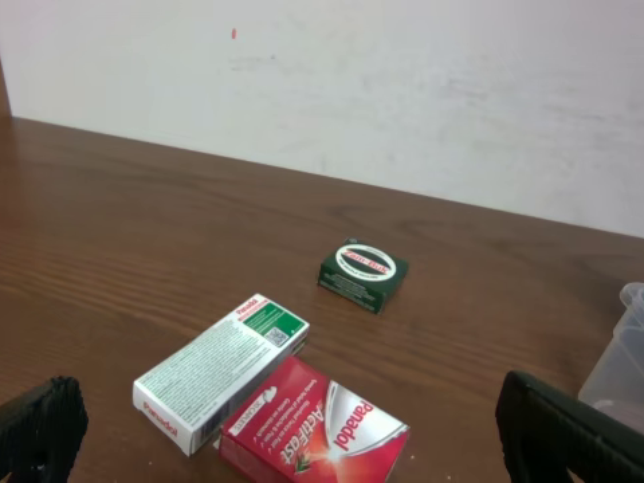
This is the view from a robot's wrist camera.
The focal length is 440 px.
The forward distance from the fingertips along the approach axis to the red box located at [314, 430] is 10.2 cm.
To aim the arm at the red box located at [314, 430], jog it 2.0 cm right and 13.0 cm down.
The side offset from the fingertips to the dark green box located at [365, 274] works out to 7.4 cm right.
Along where the gripper points, the separation between its tips and the dark green box located at [365, 274] is 26.1 cm.
